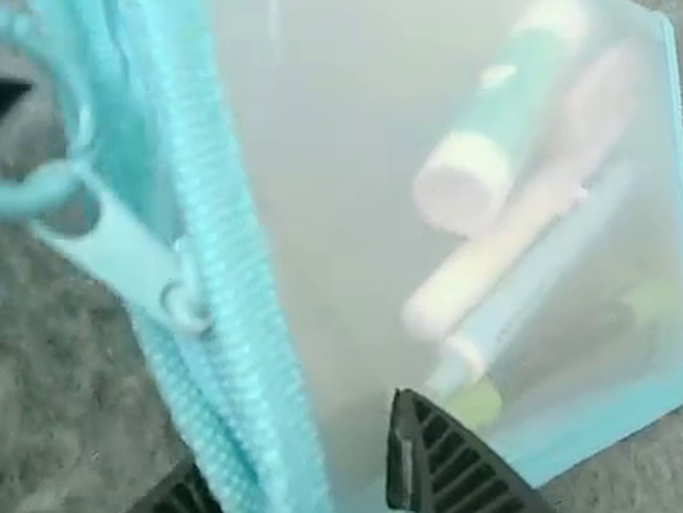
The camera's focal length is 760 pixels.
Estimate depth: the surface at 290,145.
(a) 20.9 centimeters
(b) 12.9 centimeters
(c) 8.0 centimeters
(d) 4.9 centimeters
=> (a) 20.9 centimeters
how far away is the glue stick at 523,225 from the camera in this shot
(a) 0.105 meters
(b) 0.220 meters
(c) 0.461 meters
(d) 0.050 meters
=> (b) 0.220 meters
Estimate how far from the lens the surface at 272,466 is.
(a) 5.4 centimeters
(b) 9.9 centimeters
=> (b) 9.9 centimeters
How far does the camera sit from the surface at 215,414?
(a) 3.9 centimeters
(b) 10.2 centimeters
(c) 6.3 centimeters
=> (b) 10.2 centimeters
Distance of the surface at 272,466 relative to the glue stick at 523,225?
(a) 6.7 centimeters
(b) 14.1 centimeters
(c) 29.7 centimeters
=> (b) 14.1 centimeters
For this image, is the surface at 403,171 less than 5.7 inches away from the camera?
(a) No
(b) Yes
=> (a) No
